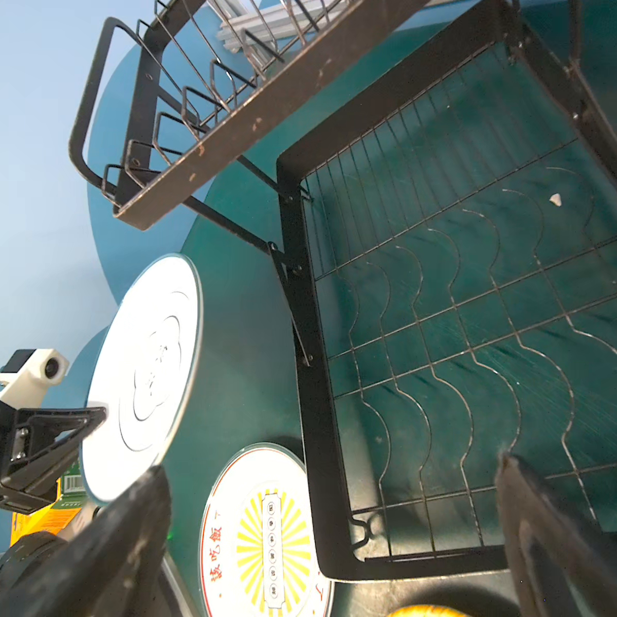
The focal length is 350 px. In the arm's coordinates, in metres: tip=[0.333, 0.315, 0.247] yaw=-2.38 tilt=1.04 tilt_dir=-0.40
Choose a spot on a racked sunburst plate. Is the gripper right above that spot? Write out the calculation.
Racked sunburst plate: at (261, 575)
Where the gripper would land: (487, 466)
Gap right in the picture ~ -0.233 m
Gap up in the picture ~ -0.092 m
Picture right, in the arm's axes = (cos(yaw), sin(yaw)) = (cos(-2.38), sin(-2.38)) = (-0.724, -0.690)
Picture up, in the arm's axes = (-sin(yaw), cos(yaw)) = (0.690, -0.724)
Move = gap right * picture right + gap up * picture up = -0.233 * (-0.724, -0.690) + (-0.092) * (0.690, -0.724) = (0.105, 0.227) m
Goal = tip + move = (0.333, 0.315) + (0.105, 0.227) = (0.438, 0.542) m
Distance to move = sqrt(0.105**2 + 0.227**2) = 0.250 m
Lined up (within 0.02 m)? 0.250 >= 0.02, so no
